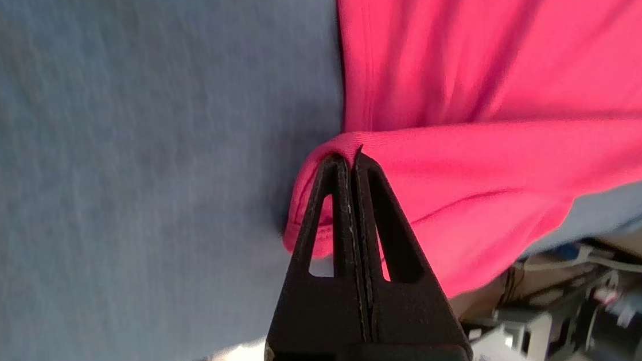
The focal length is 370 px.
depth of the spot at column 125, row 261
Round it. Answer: The spot at column 125, row 261 sits about 15 centimetres away.
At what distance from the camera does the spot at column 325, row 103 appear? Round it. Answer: It's roughly 17 centimetres from the lens.
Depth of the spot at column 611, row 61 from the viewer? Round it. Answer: Around 25 centimetres.
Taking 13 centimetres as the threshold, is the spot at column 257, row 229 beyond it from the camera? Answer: yep
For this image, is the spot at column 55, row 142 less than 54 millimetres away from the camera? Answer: nope
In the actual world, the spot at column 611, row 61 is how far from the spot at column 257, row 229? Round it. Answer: Approximately 26 centimetres.
